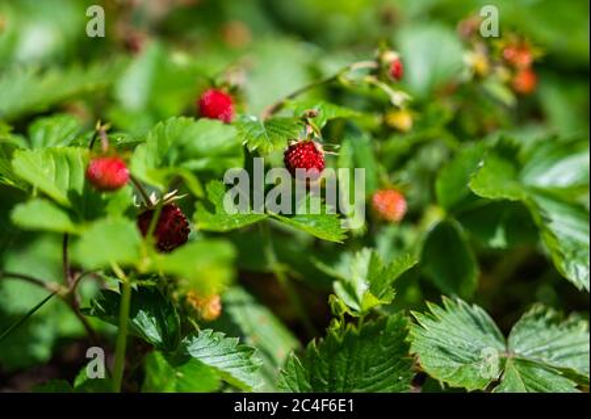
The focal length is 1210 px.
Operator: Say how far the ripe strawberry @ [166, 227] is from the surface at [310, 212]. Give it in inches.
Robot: 1.8 inches.
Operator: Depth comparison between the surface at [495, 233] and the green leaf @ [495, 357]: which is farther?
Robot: The surface at [495, 233].
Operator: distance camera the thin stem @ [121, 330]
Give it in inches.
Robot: 11.2 inches.
